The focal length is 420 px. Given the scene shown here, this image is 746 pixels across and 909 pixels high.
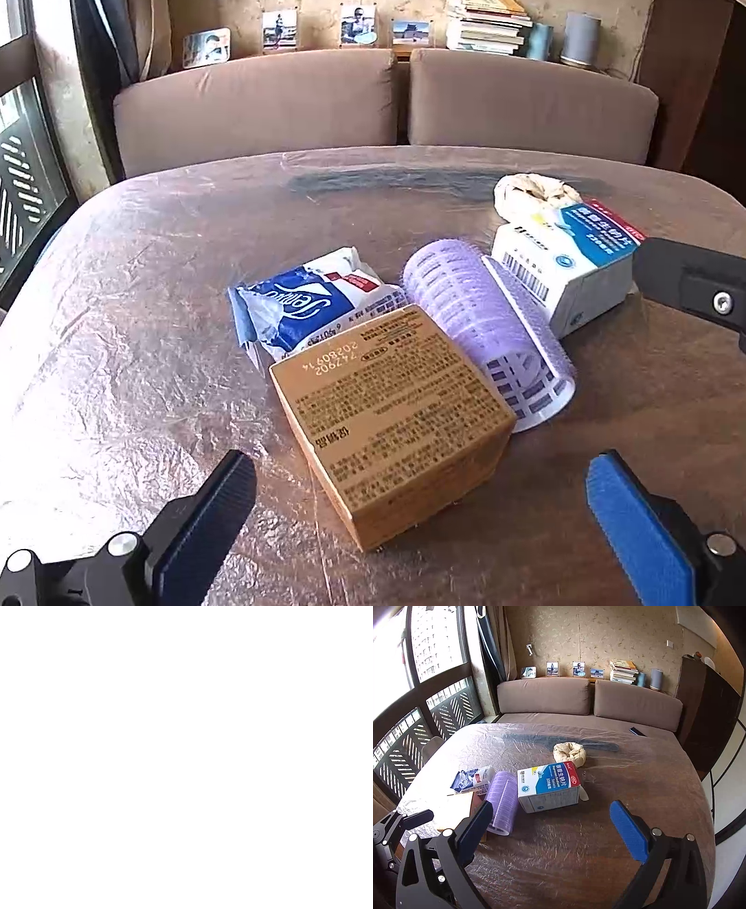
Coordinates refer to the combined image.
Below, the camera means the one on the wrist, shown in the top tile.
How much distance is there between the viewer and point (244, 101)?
1177 mm

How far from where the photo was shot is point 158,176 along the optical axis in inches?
13.62

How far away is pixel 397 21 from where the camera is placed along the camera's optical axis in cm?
128.1

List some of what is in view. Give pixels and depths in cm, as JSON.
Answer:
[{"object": "brown box", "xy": [396, 418], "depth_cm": 11.6}]

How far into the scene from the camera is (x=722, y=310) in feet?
0.254

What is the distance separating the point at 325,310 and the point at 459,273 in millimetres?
59

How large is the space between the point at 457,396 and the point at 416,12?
5.336ft

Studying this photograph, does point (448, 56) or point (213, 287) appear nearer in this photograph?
point (213, 287)

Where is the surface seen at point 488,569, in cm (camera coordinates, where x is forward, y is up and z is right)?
(12.2, -9.3, 3.9)

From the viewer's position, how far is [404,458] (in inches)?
4.22

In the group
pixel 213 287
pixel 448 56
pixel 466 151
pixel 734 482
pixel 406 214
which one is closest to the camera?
pixel 734 482

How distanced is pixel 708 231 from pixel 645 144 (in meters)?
1.379

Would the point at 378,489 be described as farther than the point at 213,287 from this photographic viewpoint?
No

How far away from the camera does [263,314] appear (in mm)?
172

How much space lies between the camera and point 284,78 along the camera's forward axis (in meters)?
1.148

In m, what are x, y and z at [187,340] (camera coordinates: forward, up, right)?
(0.202, -0.017, -0.096)

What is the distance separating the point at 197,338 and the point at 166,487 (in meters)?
0.080

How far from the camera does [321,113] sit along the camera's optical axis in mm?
1230
